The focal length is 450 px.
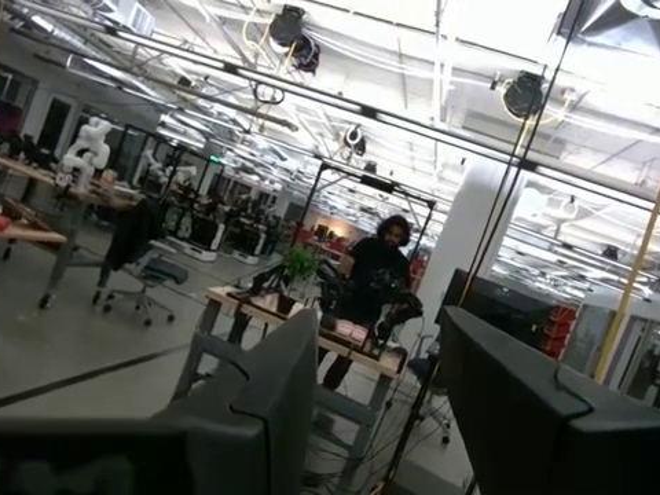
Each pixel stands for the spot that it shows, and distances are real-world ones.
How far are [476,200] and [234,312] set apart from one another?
297.2 centimetres

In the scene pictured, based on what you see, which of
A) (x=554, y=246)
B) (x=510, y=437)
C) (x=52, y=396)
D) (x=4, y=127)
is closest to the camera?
(x=510, y=437)

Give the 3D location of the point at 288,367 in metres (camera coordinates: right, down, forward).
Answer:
(-0.007, 0.020, 0.073)

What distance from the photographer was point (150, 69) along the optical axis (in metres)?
5.466

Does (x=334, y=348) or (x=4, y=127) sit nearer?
(x=334, y=348)

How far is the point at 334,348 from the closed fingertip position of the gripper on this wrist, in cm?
246.8

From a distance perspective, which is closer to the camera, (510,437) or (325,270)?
(510,437)

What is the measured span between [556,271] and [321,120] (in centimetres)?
332.5

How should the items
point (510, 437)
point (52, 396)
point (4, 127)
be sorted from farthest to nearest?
point (4, 127), point (52, 396), point (510, 437)

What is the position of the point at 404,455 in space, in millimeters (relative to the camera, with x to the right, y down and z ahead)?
(531, 1474, 3125)

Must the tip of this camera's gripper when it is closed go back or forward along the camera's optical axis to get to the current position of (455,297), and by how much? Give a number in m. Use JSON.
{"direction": "forward", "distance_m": 2.630}

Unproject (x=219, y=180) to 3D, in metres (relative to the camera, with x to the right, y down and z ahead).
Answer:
(-1.369, -0.826, 5.532)

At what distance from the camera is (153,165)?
5.439m

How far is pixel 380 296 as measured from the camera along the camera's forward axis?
306.4 centimetres

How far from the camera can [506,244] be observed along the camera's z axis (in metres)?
5.171

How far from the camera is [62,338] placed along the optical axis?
10.200 feet

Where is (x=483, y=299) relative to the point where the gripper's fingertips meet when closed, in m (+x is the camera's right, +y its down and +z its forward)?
(0.920, 0.294, 2.578)

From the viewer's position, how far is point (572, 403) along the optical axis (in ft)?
0.199

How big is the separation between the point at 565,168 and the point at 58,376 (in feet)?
11.844

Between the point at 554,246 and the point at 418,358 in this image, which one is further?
the point at 554,246

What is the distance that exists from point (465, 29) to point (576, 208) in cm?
279.8

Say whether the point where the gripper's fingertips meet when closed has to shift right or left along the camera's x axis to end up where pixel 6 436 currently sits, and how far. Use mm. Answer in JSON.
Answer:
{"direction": "left", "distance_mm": 37}

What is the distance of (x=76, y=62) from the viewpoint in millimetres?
5359

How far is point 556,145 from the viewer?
4.150m

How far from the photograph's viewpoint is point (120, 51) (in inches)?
212.11

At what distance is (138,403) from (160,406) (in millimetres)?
136

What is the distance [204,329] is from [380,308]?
1.157 m
